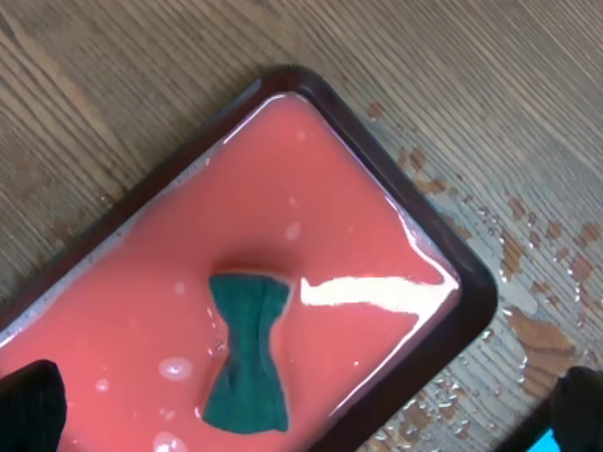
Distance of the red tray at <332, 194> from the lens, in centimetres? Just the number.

30.7

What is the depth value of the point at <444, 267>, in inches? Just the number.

12.3

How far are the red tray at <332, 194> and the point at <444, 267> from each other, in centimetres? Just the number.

8.3

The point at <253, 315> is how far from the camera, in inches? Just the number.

11.1

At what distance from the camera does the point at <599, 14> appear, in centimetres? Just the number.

32.4

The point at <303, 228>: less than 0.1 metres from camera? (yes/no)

no

